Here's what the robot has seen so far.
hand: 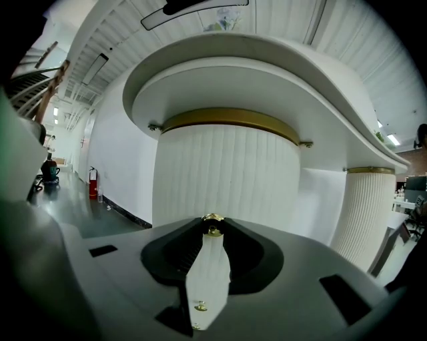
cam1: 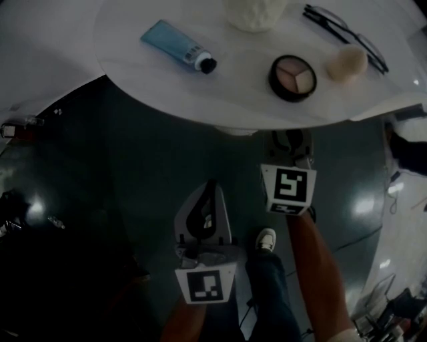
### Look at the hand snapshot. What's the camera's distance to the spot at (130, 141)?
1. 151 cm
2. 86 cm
2. 86 cm

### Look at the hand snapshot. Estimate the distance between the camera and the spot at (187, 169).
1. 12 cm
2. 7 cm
1. 12 cm

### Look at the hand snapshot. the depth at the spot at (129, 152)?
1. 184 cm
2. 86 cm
2. 86 cm

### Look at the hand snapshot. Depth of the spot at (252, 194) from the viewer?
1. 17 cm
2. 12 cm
2. 12 cm

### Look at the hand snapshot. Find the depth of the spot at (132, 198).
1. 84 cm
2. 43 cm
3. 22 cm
1. 84 cm

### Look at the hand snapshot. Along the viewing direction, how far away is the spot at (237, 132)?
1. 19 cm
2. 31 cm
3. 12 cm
3. 12 cm

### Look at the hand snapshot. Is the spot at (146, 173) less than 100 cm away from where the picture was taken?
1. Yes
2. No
1. Yes

